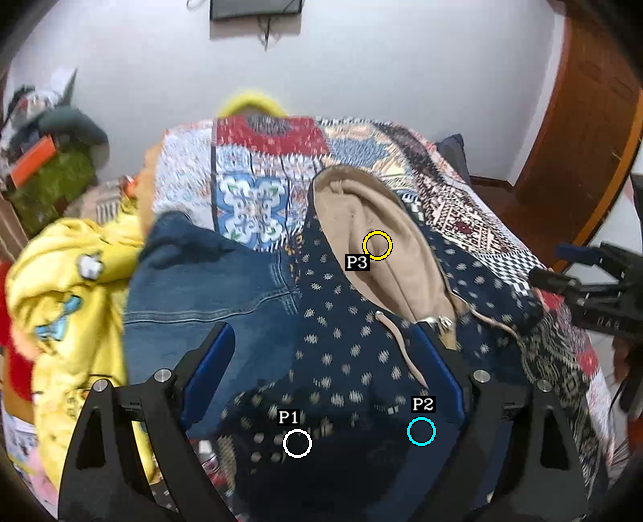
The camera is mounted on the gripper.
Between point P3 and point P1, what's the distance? 8.6 in
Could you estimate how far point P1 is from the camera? 6.5 in
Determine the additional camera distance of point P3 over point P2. 4.0 in
